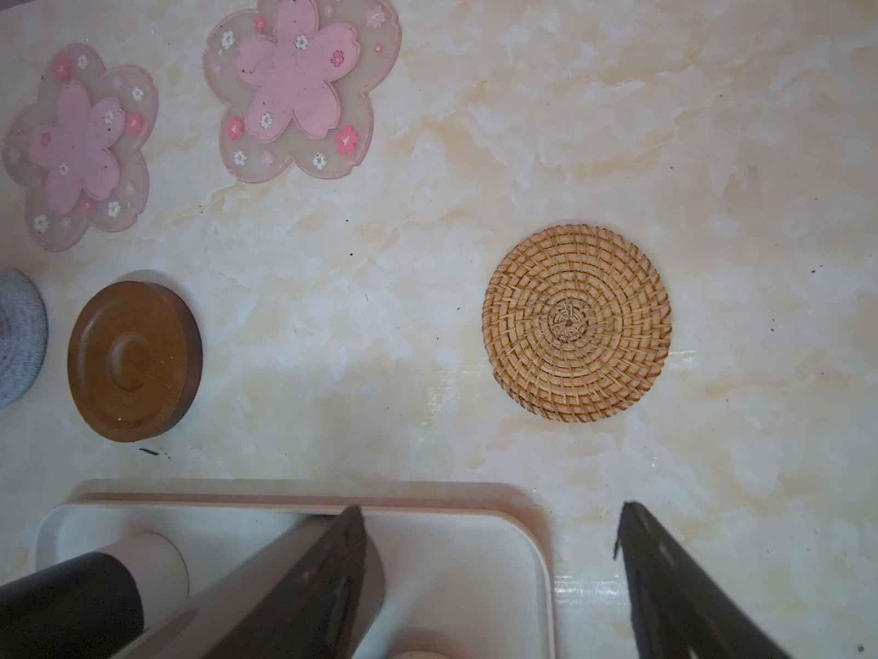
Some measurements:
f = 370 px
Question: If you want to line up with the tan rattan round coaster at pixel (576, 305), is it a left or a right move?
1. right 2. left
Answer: 1.

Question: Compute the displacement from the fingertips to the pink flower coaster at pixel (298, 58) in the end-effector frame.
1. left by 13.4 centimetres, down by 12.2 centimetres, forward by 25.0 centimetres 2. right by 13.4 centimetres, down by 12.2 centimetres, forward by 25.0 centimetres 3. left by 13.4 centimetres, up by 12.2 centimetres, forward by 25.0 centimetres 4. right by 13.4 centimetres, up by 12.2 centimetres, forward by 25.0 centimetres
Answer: 3.

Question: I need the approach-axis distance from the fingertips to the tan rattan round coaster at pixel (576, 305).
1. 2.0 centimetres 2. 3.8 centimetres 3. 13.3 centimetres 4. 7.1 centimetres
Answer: 3.

